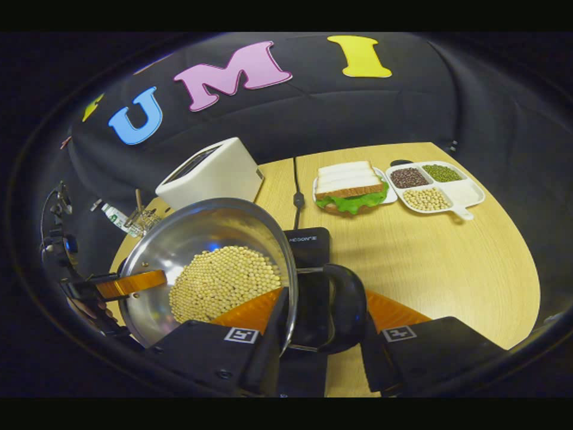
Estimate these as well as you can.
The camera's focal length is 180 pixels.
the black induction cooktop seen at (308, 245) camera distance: 204 mm.
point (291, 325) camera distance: 95 mm.
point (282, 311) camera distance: 99 mm.
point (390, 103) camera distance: 419 mm.
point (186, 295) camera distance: 193 mm.
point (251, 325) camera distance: 81 mm.
